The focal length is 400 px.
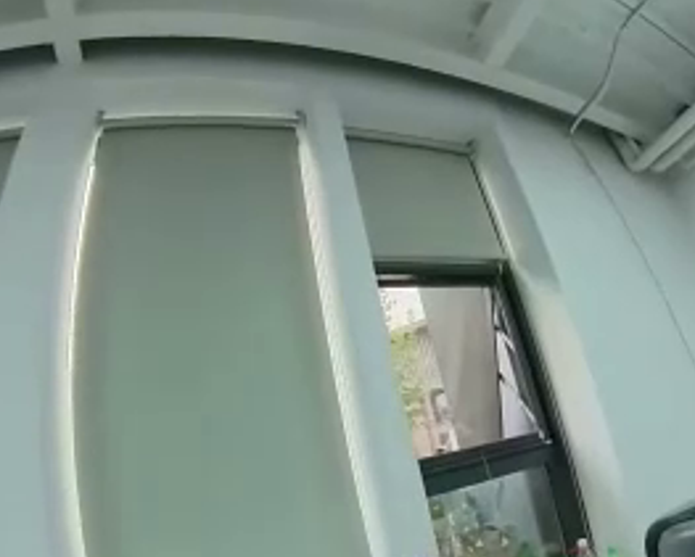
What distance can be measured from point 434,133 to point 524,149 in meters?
0.413

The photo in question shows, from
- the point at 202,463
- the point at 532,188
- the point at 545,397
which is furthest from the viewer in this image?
the point at 532,188

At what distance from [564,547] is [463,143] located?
6.013 feet

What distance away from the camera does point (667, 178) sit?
2.144 m

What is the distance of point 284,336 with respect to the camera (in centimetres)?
120.9

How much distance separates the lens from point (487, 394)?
1.464 m

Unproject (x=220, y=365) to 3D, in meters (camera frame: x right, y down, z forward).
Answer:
(-0.370, 0.240, 1.127)

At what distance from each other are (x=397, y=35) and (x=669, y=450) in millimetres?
1971

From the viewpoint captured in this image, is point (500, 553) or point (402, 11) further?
point (402, 11)

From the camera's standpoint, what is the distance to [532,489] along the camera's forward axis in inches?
49.18

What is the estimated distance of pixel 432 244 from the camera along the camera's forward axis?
5.122ft

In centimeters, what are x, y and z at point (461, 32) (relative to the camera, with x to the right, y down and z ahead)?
(45.8, -111.0, 166.7)

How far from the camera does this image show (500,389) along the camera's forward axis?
4.894ft

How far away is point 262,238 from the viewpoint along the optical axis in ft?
4.473

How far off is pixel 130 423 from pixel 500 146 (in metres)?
1.759

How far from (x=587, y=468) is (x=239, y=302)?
135.3cm

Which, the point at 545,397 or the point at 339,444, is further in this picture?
the point at 545,397

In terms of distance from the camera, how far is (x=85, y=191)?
1.285 m

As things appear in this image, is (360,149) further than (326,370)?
Yes

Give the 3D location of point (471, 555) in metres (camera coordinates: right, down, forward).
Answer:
(0.403, 0.930, 1.083)

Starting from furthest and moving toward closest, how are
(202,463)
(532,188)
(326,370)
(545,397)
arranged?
(532,188) > (545,397) > (326,370) > (202,463)

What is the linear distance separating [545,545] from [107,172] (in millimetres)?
2099

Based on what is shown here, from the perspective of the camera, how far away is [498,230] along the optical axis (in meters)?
1.699
